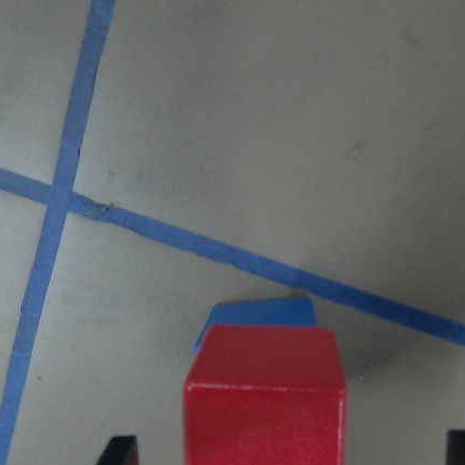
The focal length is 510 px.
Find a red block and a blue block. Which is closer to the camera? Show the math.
Red block: at (265, 387), depth ≈ 14.7 cm
Blue block: at (289, 310), depth ≈ 22.7 cm
Depths: 14.7 < 22.7
Answer: red block
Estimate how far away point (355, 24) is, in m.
0.213
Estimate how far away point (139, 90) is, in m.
0.226
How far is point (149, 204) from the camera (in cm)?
23.8
